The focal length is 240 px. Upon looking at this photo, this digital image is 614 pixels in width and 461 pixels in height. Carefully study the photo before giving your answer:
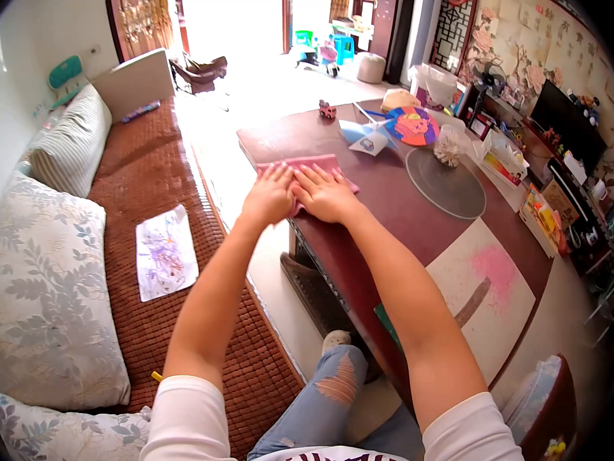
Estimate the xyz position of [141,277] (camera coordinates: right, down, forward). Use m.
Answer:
(-0.506, 0.146, 0.587)

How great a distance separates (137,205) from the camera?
738 millimetres

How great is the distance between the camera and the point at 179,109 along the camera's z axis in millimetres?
1676

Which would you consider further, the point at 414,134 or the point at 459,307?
the point at 414,134

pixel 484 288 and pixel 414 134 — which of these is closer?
pixel 484 288

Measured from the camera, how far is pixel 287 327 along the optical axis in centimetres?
97.2

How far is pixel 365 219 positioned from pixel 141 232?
0.752 metres

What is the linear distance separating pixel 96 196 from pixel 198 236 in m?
0.674

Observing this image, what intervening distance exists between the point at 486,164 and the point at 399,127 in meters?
0.315

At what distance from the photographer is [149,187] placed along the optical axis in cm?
79.2

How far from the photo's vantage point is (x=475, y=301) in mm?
331

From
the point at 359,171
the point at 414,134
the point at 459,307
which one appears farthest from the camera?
the point at 414,134

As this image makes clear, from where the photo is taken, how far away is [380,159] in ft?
1.697

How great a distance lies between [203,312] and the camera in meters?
0.243

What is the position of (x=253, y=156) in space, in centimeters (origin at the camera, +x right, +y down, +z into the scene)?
(-11.8, -16.7, 50.2)

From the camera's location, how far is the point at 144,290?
0.567 meters

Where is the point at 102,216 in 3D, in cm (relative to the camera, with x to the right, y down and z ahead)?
(-79.7, -5.5, 66.1)

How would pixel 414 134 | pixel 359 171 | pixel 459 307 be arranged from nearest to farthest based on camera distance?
pixel 459 307
pixel 359 171
pixel 414 134

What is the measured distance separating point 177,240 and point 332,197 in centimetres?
53.7

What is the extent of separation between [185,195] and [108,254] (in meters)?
0.377

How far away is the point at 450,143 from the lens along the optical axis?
509mm

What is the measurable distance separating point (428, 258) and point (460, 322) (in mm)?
129
